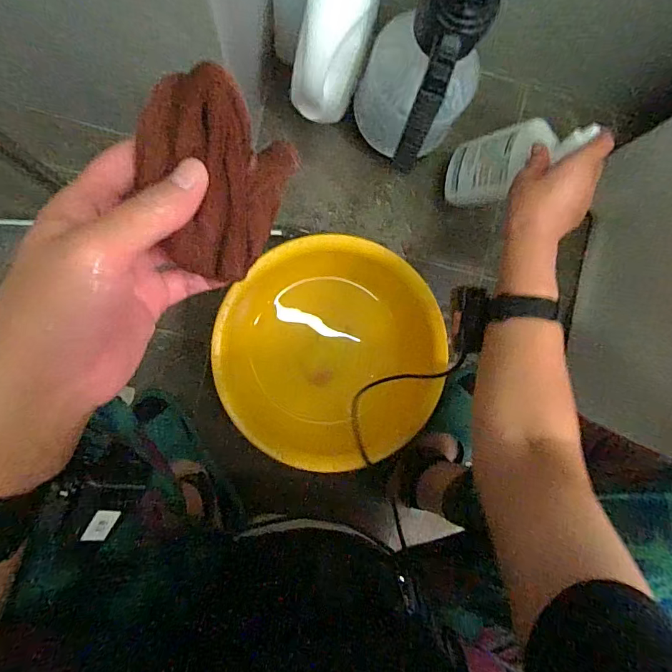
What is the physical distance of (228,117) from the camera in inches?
8.35

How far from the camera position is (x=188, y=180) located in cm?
19.9

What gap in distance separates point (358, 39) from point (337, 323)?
37.0 centimetres

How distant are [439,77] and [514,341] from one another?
26.3 cm

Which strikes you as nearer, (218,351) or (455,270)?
(218,351)

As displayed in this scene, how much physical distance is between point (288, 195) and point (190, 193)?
500mm

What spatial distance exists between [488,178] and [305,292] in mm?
299

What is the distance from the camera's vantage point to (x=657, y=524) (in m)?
0.330

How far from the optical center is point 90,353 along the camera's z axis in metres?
0.193

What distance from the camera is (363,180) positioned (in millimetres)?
698

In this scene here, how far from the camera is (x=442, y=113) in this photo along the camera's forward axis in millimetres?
528

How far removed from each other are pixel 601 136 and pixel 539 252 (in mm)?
137

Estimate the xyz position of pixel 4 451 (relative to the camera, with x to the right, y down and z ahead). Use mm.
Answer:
(-142, 49, 190)

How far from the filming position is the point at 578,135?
0.457 m

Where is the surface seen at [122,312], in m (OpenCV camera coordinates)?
(-0.095, -0.010, 0.196)

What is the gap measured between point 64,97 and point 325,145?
0.349 meters

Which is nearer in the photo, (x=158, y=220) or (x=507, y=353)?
(x=158, y=220)

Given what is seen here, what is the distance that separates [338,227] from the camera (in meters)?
0.713

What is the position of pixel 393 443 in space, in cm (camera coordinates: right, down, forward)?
(7.8, 14.7, 60.3)

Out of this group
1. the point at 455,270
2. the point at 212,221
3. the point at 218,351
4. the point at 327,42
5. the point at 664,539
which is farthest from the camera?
the point at 455,270

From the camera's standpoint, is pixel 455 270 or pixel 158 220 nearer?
pixel 158 220

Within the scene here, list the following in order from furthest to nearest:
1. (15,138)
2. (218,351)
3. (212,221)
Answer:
(218,351) → (15,138) → (212,221)

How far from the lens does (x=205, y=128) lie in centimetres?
20.3
